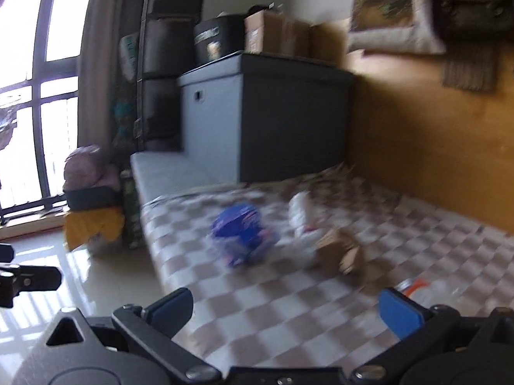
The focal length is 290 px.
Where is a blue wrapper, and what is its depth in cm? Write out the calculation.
Pixel: (240, 236)
Opposite edges: (221, 212), (261, 259)
Span in the image = √((261 - 221)² + (259 - 212)²) = 62 px
Actual span ≈ 9.7 cm
Depth = focal length · actual span / span in the image = 290 · 9.7 / 62 = 45.4 cm
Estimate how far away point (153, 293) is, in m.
1.130
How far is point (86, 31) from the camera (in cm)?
117.7
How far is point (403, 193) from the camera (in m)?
0.733
